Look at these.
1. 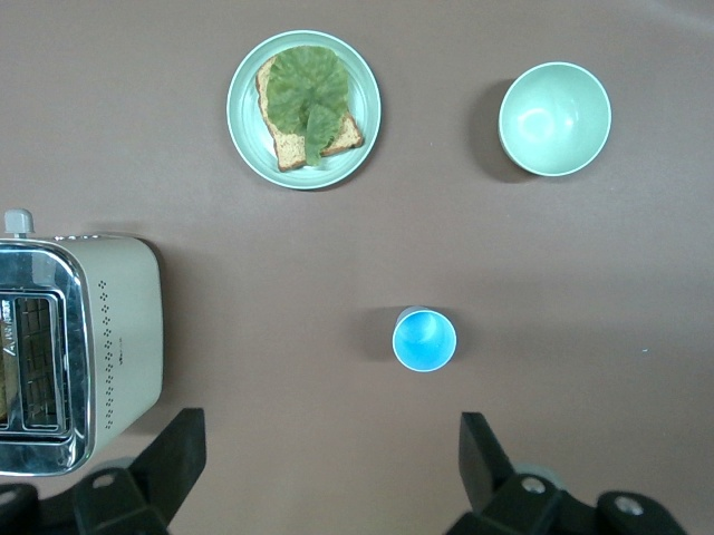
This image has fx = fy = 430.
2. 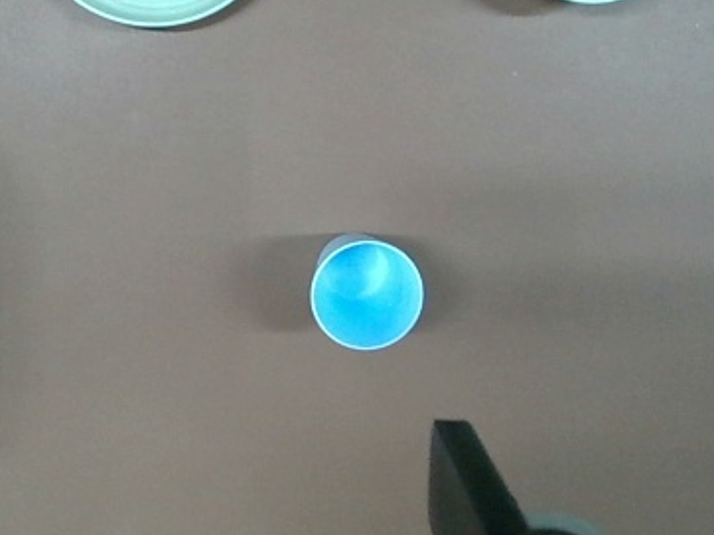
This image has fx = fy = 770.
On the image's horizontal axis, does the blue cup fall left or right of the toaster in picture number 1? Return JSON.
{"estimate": "right"}
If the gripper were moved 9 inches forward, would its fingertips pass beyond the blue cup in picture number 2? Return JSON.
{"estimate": false}
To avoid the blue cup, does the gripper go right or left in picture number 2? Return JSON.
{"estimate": "left"}
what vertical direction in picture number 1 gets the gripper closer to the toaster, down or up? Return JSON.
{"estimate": "up"}
